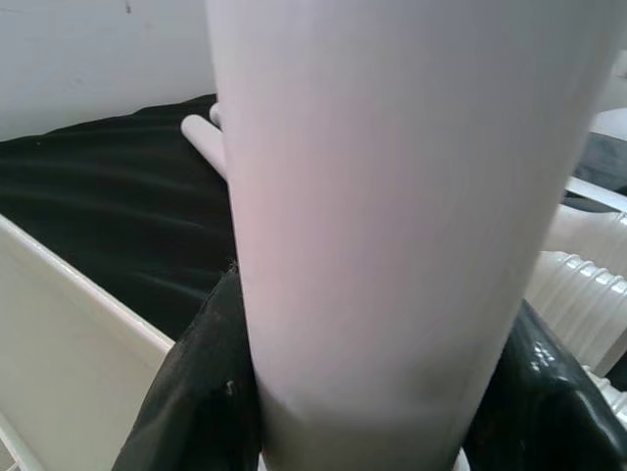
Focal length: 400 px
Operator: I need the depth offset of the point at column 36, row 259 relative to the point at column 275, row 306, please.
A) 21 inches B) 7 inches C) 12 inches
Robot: B
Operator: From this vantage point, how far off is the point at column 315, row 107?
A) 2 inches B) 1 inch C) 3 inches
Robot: A
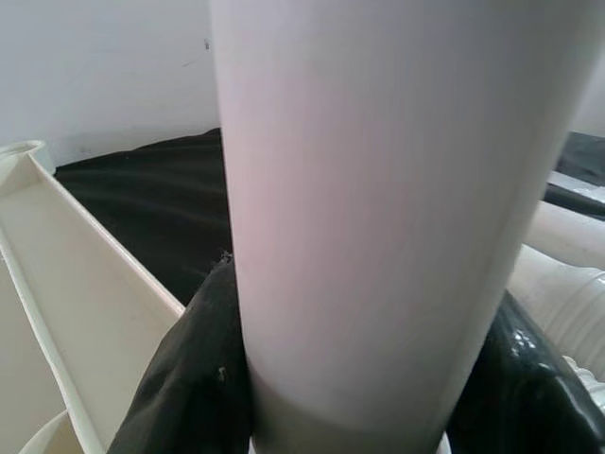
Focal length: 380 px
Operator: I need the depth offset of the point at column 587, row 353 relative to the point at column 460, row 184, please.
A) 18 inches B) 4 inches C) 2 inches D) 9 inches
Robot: B
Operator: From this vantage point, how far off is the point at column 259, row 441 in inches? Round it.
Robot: 3 inches
